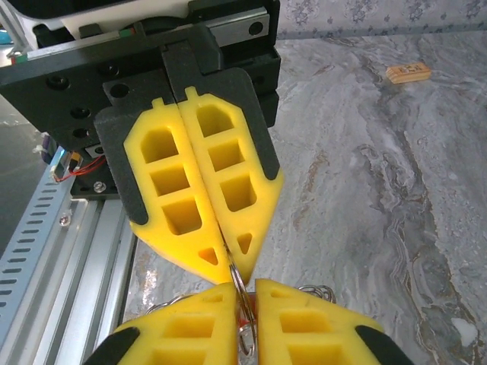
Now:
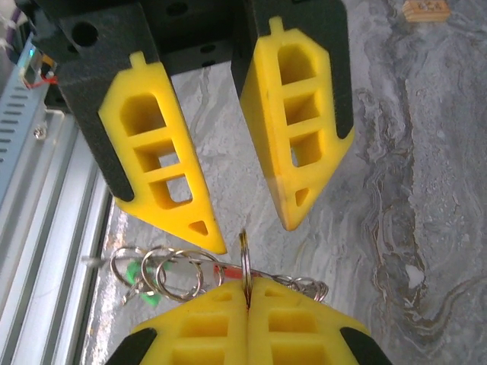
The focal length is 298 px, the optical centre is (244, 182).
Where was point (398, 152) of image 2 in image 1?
[412, 198]
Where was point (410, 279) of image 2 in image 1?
[461, 335]
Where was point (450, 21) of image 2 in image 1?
[433, 78]
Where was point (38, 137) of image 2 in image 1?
[63, 224]
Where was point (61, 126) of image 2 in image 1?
[84, 212]
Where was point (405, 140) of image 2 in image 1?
[417, 186]
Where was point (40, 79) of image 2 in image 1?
[68, 173]
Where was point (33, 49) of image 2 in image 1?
[63, 150]
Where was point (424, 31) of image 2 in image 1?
[412, 89]
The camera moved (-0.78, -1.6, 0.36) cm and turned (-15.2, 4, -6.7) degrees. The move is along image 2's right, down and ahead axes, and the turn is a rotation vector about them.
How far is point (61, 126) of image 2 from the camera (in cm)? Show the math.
In image 1: (84, 212)
Lens distortion: small
Corrected for the turn = (84, 212) rotated by (15.2, -4, 6.7) degrees = (55, 111)
Parallax in y = 111 - 126 = -15 px
Pixels from centre = 111 - 182 = -71 px
Depth = (focal length × move down - pixels from centre × move ahead) / parallax = (298 × (-1.6) - (-71) × 0.36) / (-15) = (-476.8 - (-25.56)) / (-15) = -451.24 / (-15) = 30.1 cm
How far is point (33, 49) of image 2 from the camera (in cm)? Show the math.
In image 1: (63, 150)
Lens distortion: small
Corrected for the turn = (63, 150) rotated by (15.2, -4, 6.7) degrees = (28, 36)
Parallax in y = 36 - 49 = -13 px
Pixels from centre = 36 - 182 = -146 px
Depth = (focal length × move down - pixels from centre × move ahead) / parallax = (298 × (-1.6) - (-146) × 0.36) / (-13) = (-476.8 - (-52.56)) / (-13) = -424.24 / (-13) = 32.6 cm
